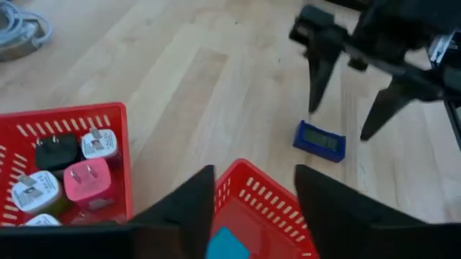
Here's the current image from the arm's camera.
The width across the dark blue block near <319, 142> works out to 3.2 cm.
Measured from the camera, the dark blue block near <319, 142> is 29.4 cm away.
The span of the dark blue block near <319, 142> along its longest direction is 6.4 cm.
